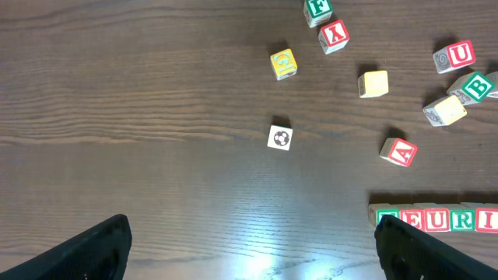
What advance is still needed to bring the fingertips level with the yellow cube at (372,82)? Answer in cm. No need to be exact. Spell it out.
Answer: twenty-seven centimetres
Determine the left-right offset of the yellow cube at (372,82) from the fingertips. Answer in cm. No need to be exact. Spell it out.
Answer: sixteen centimetres right
